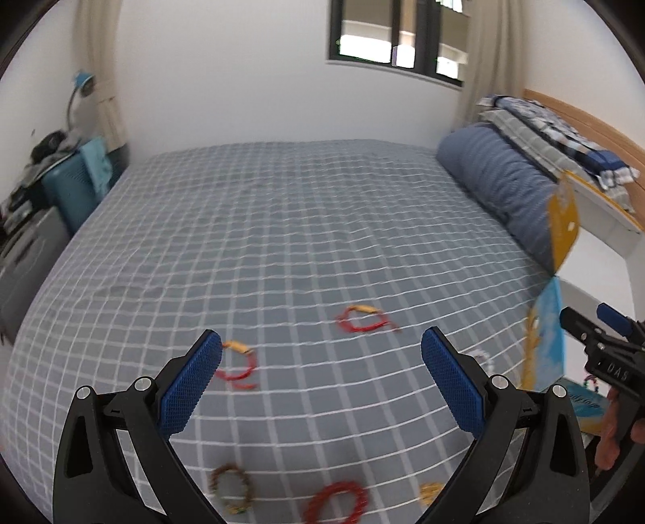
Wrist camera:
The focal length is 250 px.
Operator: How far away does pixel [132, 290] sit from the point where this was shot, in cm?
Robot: 39.6 cm.
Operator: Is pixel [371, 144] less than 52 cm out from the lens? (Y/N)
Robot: N.
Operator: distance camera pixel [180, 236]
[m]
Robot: 0.550 m.
